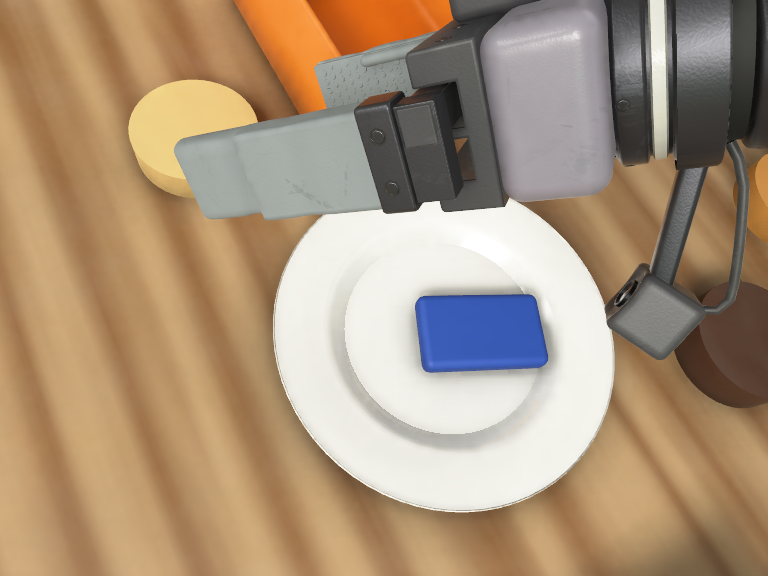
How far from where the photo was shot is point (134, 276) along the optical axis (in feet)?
1.040

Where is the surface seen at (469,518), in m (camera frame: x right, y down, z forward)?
(0.045, 0.122, 0.295)

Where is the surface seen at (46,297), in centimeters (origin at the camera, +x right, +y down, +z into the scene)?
(-18.4, 0.5, 30.4)

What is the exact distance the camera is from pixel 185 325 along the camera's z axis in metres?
0.311

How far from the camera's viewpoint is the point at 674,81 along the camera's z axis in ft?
0.476

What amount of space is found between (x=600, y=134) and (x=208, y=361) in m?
0.235

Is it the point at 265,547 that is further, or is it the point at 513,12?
the point at 265,547

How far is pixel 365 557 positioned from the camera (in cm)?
27.9

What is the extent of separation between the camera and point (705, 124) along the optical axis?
0.147 meters

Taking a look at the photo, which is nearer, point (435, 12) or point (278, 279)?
point (278, 279)

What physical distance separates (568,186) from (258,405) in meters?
0.209

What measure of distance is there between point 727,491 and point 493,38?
31.2cm

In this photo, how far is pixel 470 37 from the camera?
0.469ft

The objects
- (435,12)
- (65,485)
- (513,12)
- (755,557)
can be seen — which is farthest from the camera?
(435,12)

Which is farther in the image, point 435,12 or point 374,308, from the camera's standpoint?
point 435,12

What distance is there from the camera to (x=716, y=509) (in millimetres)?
320

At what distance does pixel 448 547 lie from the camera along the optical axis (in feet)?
0.943

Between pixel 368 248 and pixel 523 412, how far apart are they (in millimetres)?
131

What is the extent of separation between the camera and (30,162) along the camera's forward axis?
0.334 meters

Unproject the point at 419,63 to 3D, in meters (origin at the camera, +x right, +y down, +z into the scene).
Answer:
(0.010, -0.061, 0.150)

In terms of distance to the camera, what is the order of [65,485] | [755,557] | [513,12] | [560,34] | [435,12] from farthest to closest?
[435,12] → [755,557] → [65,485] → [513,12] → [560,34]

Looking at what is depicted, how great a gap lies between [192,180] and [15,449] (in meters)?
0.183

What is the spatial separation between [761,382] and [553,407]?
0.426 feet
